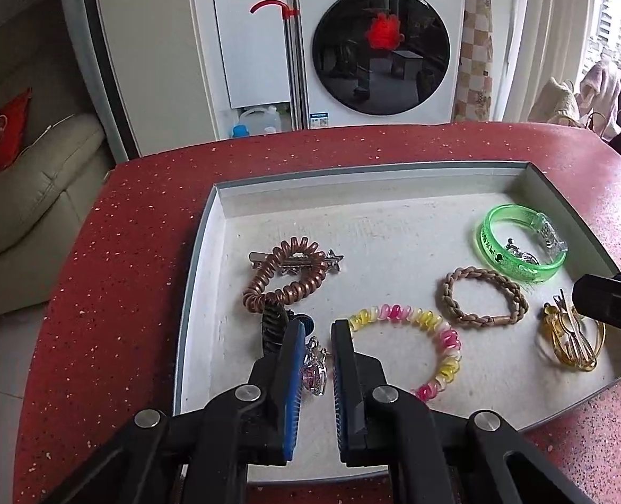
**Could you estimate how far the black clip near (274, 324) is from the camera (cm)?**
17.1 centimeters, roughly.

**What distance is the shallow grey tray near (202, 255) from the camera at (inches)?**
The camera is 8.2 inches from the shallow grey tray near (202, 255).

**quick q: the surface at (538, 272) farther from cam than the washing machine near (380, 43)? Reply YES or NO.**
NO

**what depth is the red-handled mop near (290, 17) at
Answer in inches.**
Roughly 27.8 inches.

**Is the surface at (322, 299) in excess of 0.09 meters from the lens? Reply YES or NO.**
YES

